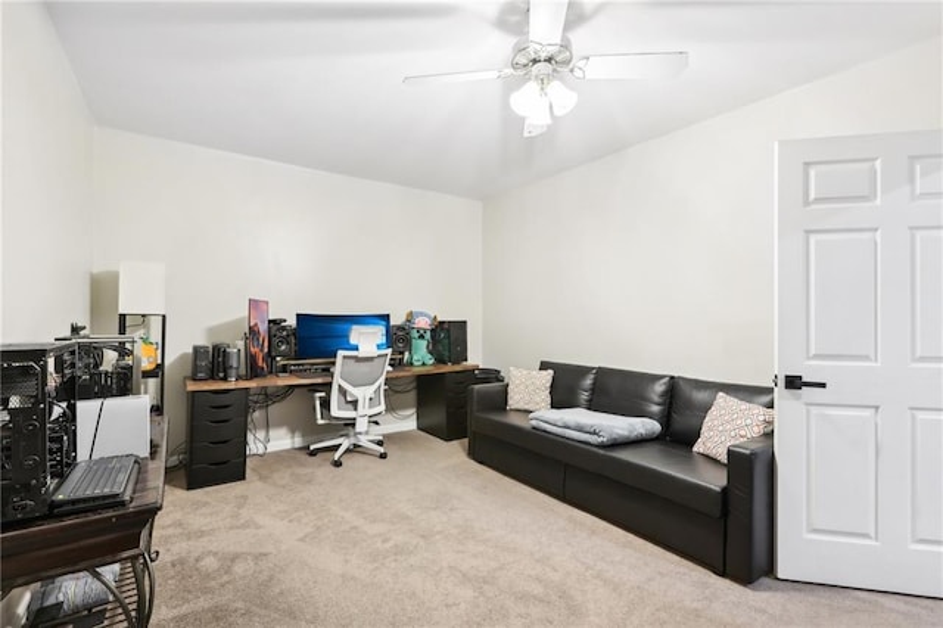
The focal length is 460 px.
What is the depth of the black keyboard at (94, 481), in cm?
118.8
